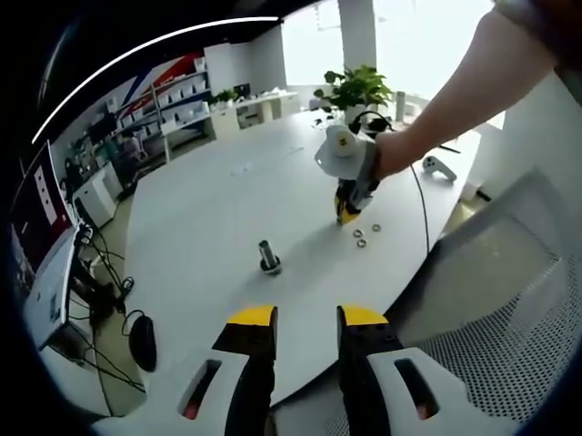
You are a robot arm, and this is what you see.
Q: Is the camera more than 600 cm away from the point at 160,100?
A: no
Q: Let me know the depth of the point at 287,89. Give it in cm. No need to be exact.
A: about 359 cm
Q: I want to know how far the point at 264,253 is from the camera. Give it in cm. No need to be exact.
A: about 30 cm
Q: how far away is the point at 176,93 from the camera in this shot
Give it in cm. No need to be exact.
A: about 318 cm
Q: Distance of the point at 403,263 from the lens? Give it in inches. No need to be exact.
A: about 12 in
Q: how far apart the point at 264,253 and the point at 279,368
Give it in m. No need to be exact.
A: about 0.18 m
